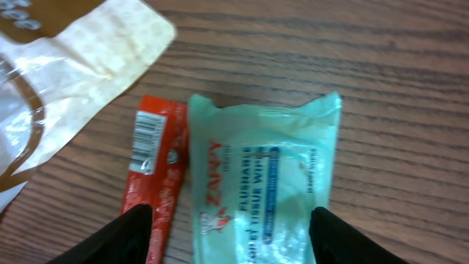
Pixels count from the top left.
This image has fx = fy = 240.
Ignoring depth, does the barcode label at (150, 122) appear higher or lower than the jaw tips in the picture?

higher

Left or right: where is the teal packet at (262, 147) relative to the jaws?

right

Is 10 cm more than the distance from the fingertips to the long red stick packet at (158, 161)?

yes

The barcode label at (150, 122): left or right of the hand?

left

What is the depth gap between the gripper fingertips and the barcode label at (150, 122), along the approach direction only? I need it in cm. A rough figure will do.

around 5 cm

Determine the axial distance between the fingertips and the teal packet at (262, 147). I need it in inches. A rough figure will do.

around 1 in

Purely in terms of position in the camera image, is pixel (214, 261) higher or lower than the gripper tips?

lower

